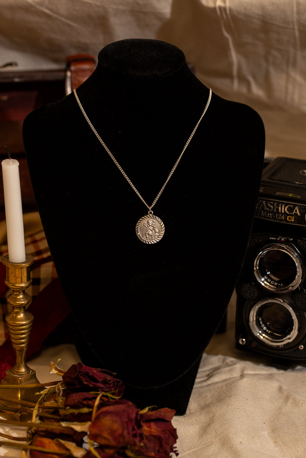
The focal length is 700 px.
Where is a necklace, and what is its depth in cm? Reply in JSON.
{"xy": [149, 220], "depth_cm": 52.8}
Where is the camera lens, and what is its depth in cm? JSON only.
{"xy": [278, 268], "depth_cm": 57.4}
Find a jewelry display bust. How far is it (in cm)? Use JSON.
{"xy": [103, 212], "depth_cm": 52.8}
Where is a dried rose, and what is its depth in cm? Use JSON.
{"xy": [92, 380], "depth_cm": 46.2}
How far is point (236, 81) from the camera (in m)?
0.75
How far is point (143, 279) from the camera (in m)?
0.52
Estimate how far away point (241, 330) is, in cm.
60.1
